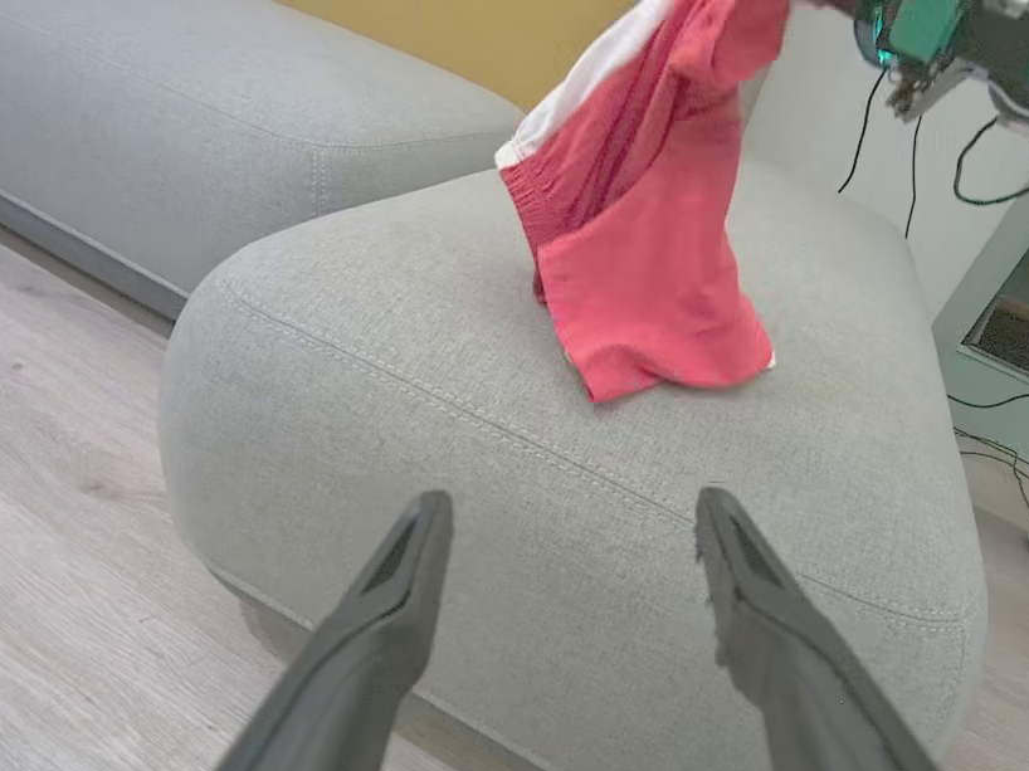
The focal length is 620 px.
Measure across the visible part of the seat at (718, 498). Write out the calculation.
Physical size ≈ 51.4 cm
Edges: (268, 237), (983, 653)
Size in the image = √((983 - 268)² + (653 - 237)²) = 827 px
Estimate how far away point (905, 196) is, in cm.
130.2
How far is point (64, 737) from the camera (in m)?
0.444
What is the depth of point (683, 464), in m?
0.337
